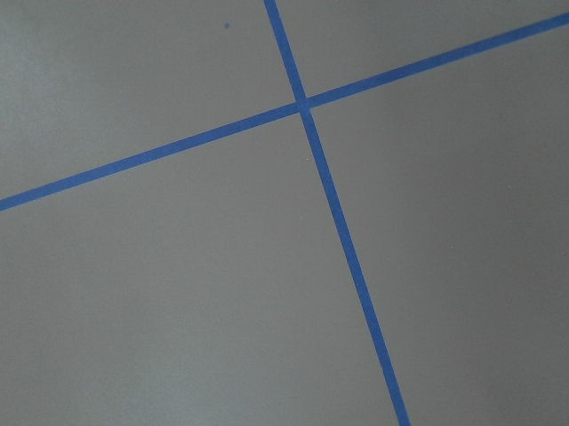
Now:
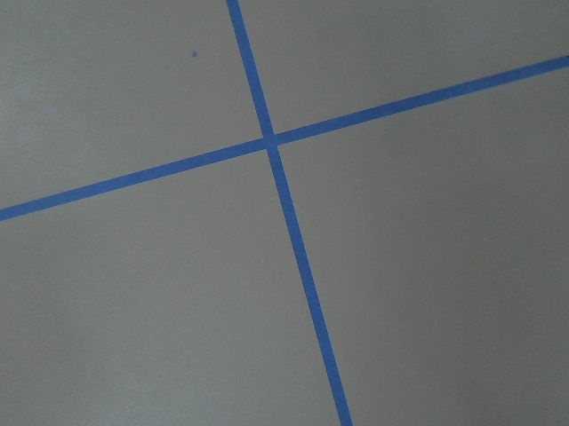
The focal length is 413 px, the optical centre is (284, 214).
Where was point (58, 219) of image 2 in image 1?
[107, 189]
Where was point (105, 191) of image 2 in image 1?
[150, 160]
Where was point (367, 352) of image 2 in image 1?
[403, 299]
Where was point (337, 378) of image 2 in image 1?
[376, 324]
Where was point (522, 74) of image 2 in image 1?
[539, 29]
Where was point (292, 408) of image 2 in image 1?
[336, 354]
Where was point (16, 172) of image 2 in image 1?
[65, 147]
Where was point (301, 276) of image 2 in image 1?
[338, 231]
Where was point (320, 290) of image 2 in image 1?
[356, 243]
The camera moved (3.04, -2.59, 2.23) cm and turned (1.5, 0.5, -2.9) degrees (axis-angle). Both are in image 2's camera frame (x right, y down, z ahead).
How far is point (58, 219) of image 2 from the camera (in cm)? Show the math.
Same point in image 1: (107, 189)
Lens distortion: small
With the camera's turn undone = (107, 189) rotated by (-1.5, -0.5, 2.9) degrees = (104, 191)
Shift in x = 104 - 58 = 46 px
Pixels from centre = 104 - 284 = -180 px
Depth = (focal length · move right - pixels from centre · move ahead) / shift = (413 · 3.04 - (-180) · 2.23) / 46 = (1255.52 - (-401.4)) / 46 = 1656.92 / 46 = 36.0 cm
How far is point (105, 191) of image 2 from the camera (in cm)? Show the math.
Same point in image 1: (150, 160)
Lens distortion: small
With the camera's turn undone = (150, 160) rotated by (-1.5, -0.5, 2.9) degrees = (149, 164)
Shift in x = 149 - 105 = 44 px
Pixels from centre = 149 - 284 = -135 px
Depth = (focal length · move right - pixels from centre · move ahead) / shift = (413 · 3.04 - (-135) · 2.23) / 44 = (1255.52 - (-301.05)) / 44 = 1556.57 / 44 = 35.4 cm
